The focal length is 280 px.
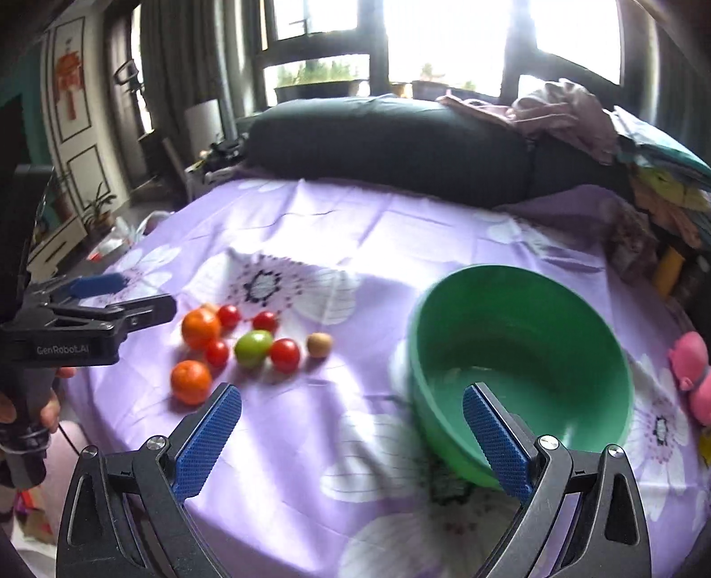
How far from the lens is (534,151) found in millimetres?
455

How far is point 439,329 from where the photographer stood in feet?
0.796

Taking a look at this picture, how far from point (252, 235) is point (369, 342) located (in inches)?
11.66

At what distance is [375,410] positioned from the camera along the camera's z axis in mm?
191

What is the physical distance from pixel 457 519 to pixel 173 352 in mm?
313

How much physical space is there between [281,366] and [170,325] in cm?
15.3

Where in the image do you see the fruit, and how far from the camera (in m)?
[253, 348], 0.241 m

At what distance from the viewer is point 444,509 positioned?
0.472 feet

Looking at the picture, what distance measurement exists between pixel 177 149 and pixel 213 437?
5.173ft

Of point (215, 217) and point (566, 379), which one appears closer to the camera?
point (566, 379)

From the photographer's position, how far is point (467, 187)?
21.08 inches

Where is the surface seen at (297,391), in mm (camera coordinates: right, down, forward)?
(-52, 91, 230)

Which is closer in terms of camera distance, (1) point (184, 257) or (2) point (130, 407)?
(2) point (130, 407)

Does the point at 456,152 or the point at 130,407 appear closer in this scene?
the point at 130,407

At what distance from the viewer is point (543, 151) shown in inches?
17.44

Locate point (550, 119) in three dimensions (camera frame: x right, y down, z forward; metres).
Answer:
(0.401, -0.357, 0.383)

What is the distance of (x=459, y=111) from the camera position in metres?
0.517

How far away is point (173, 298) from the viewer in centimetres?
15.1
